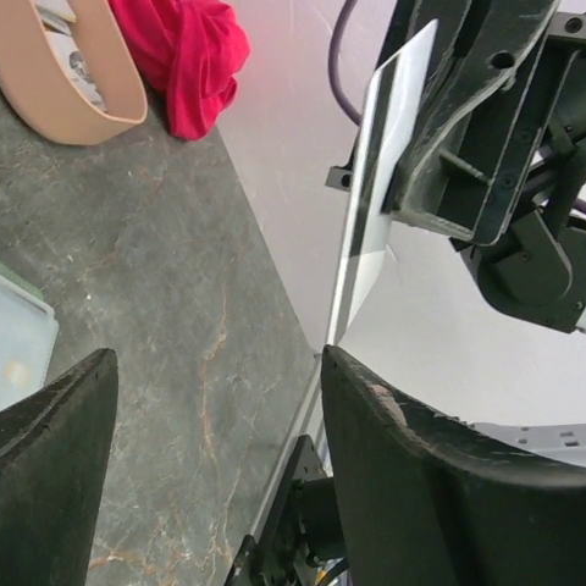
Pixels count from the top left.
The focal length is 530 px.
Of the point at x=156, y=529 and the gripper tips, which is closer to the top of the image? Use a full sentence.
The gripper tips are nearer the top of the image than the point at x=156, y=529.

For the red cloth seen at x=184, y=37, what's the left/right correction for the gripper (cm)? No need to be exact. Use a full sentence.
The lateral offset of the red cloth seen at x=184, y=37 from the gripper fingertips is 3 centimeters to the left.

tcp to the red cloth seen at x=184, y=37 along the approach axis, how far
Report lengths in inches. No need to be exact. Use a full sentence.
The axial distance from the jaws to the red cloth seen at x=184, y=37 is 15 inches.

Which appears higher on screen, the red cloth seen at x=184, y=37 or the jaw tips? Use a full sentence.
In the image, the red cloth seen at x=184, y=37 appears higher than the jaw tips.

